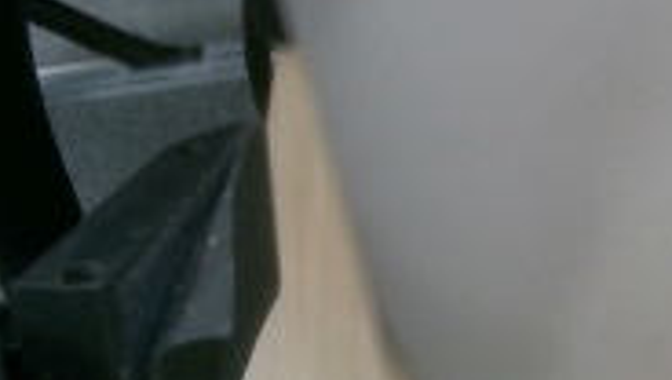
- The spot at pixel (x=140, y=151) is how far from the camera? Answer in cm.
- About 126.8 centimetres.
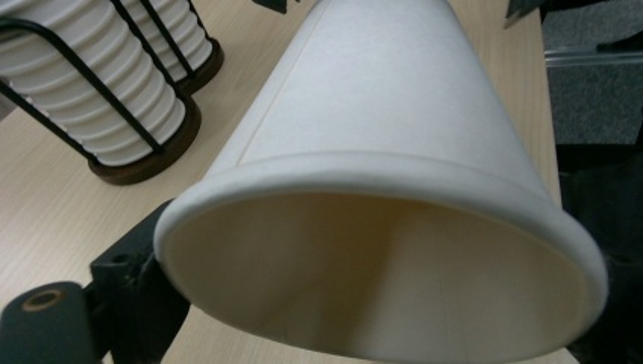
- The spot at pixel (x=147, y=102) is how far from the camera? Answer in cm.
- About 24.9 centimetres.
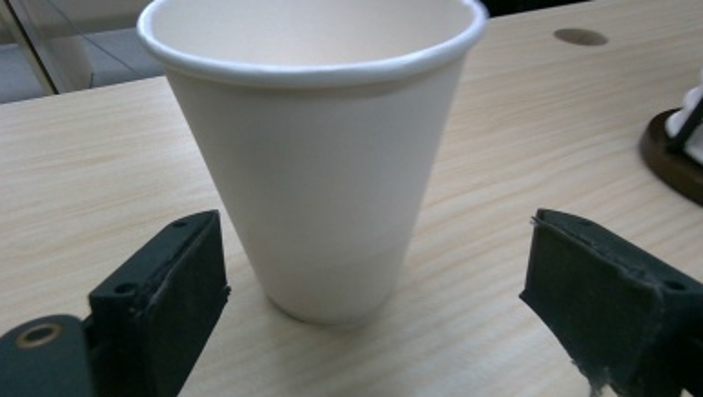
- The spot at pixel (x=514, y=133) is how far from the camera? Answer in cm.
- About 25.4 centimetres.
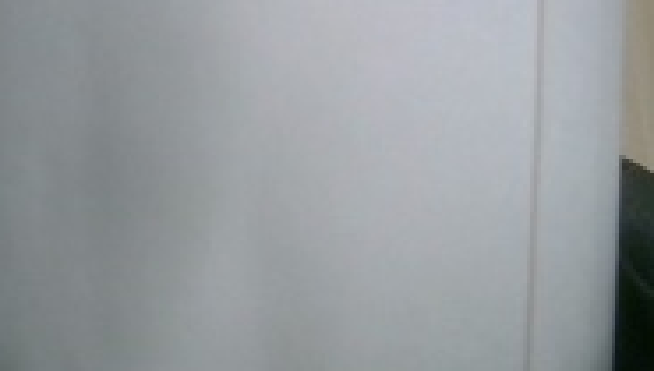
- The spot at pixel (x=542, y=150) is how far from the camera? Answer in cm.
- About 6.7 centimetres.
